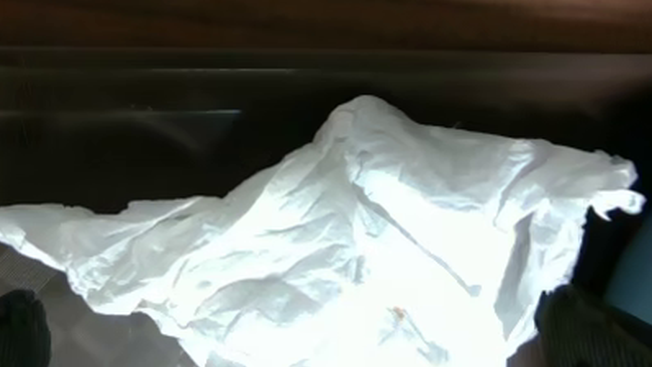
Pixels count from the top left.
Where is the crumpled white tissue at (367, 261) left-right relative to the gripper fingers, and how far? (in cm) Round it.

2 centimetres to the right

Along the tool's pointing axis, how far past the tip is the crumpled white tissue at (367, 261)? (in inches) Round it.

1 inch

